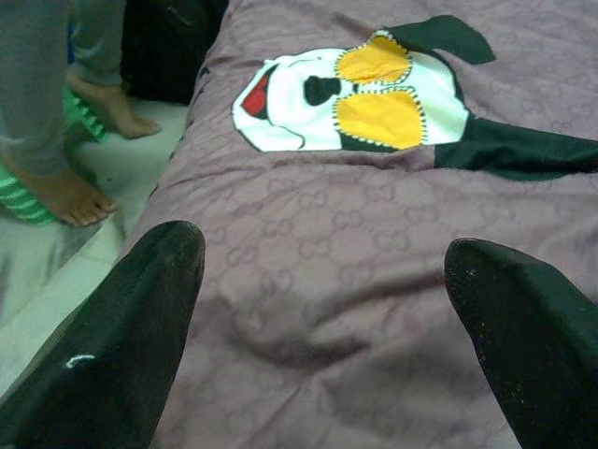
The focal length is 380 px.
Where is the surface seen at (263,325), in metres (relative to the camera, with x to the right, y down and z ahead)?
(-0.016, 0.045, 0.166)

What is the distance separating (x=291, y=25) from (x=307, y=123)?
177mm

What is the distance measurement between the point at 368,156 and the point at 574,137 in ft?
0.401

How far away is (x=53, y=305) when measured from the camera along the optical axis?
2.362 feet

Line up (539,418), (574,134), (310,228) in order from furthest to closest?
(574,134) > (310,228) > (539,418)

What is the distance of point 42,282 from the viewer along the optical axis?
2.478 ft

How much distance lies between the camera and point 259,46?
1.231ft

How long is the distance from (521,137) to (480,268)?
7.50 inches

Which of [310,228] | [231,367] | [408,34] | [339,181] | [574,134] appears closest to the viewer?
[231,367]

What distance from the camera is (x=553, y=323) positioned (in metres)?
0.062

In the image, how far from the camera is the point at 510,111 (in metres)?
0.268

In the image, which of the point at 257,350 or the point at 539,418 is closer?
the point at 539,418

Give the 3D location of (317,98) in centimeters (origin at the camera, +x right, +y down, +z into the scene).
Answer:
(1.4, -9.8, 30.1)

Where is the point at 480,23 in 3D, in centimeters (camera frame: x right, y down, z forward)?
(17.3, -19.0, 36.3)

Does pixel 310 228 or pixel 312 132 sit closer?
pixel 310 228

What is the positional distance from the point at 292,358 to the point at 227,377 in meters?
0.030

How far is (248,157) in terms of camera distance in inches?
10.14

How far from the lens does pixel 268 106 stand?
304 millimetres

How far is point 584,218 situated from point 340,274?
12.4 cm

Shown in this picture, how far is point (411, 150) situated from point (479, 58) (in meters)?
0.151

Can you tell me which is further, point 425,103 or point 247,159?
point 425,103

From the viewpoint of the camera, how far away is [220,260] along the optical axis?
0.189 m

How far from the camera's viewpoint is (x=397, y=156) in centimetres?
23.4
